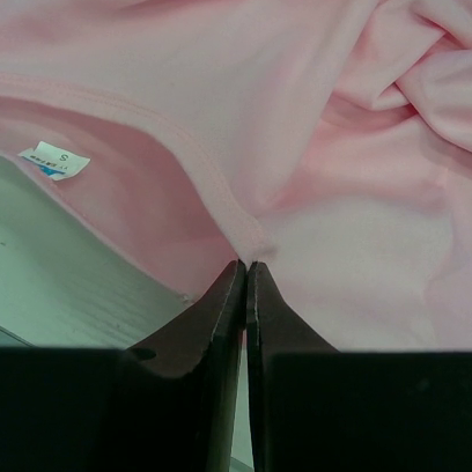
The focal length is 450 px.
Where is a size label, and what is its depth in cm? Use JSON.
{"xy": [61, 164], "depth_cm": 22.8}
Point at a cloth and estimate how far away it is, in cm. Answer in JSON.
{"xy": [377, 118], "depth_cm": 25.6}
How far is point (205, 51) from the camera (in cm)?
24.5
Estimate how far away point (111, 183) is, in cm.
23.8
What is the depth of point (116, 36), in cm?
23.8
